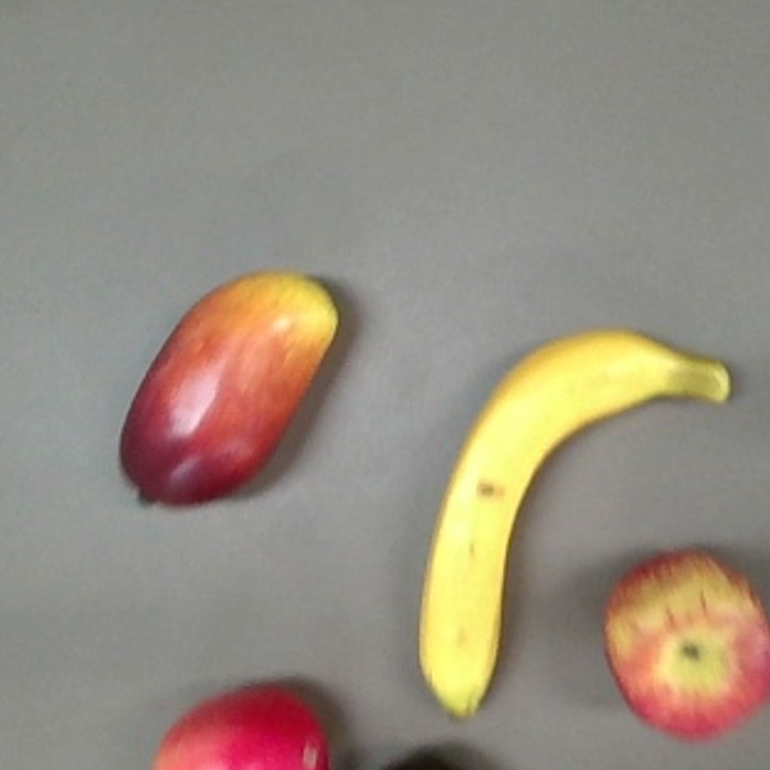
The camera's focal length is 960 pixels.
- When passing the banana over to the apple, does the object travel leftward in the photo?
- no
- An arm moving in from the image's left side grabs the first object it reaches horizontally. Which is it, the banana or the apple?
- the banana
- To drag a selection box from the center of the apple to the center of the banana in top-origin pixel coordinates, would the y displacement be positive or negative?
- negative
